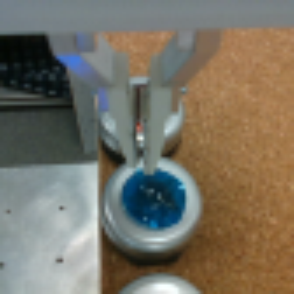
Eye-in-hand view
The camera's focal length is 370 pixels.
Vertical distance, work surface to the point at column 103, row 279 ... 0 millimetres
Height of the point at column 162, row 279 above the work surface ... 35 millimetres
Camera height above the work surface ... 268 millimetres
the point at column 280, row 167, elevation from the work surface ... 0 millimetres
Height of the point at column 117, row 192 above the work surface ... 42 millimetres
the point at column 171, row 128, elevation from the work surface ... 35 millimetres
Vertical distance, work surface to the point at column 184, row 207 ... 41 millimetres
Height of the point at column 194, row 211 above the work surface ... 37 millimetres
